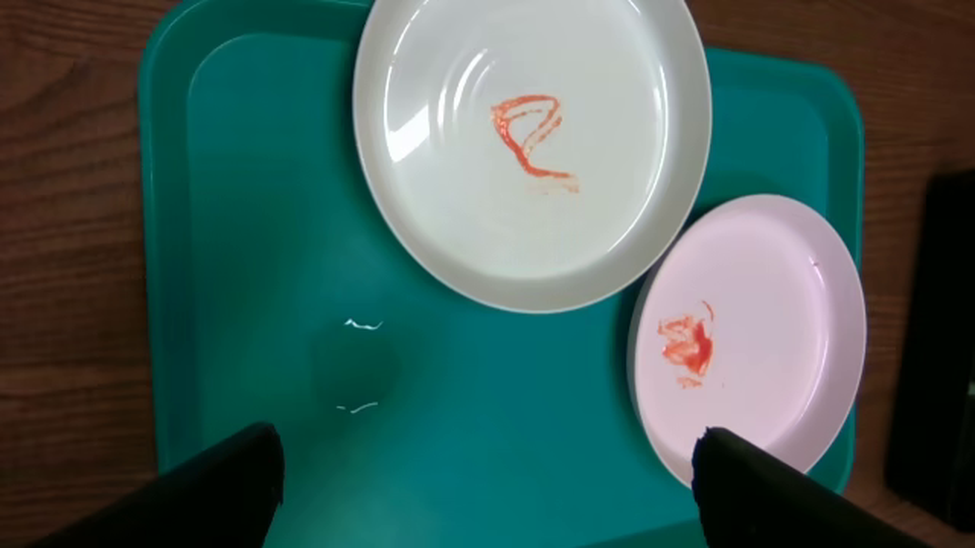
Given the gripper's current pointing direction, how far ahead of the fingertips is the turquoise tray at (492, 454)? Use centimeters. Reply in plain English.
Approx. 12cm.
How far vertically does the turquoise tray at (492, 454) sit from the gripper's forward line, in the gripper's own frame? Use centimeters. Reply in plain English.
Nudge it 13cm down.
